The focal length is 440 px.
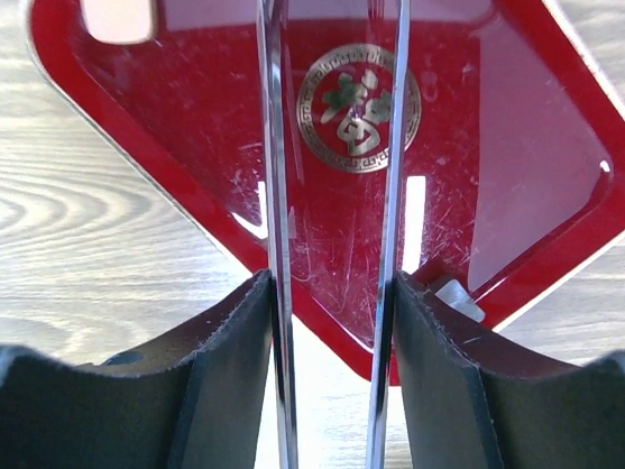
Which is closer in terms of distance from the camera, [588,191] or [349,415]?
[588,191]

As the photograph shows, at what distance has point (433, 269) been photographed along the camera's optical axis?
0.687ft

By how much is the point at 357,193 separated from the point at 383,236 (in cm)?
2.3

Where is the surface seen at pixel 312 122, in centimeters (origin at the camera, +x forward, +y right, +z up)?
(18.9, 0.0, 4.8)

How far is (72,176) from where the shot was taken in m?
0.198

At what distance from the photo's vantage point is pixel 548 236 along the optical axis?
202 mm

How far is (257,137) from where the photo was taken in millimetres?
192

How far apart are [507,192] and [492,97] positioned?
0.143 ft

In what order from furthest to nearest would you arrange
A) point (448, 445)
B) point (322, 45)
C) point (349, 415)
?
1. point (349, 415)
2. point (322, 45)
3. point (448, 445)

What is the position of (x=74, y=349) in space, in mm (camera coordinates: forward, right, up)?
(229, -122, -59)

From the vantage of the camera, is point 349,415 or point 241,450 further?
point 349,415

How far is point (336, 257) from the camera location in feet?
0.687

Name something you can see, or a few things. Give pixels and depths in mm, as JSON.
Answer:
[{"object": "pale cream chocolate", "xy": [117, 3], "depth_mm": 169}, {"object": "dark red tray", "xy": [506, 183], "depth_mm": 195}]

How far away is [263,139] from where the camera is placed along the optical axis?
19.2 cm

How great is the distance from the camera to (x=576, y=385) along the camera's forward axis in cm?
3.8

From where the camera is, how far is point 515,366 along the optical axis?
67mm

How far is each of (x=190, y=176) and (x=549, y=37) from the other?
0.161 metres

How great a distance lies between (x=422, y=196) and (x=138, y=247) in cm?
13.4
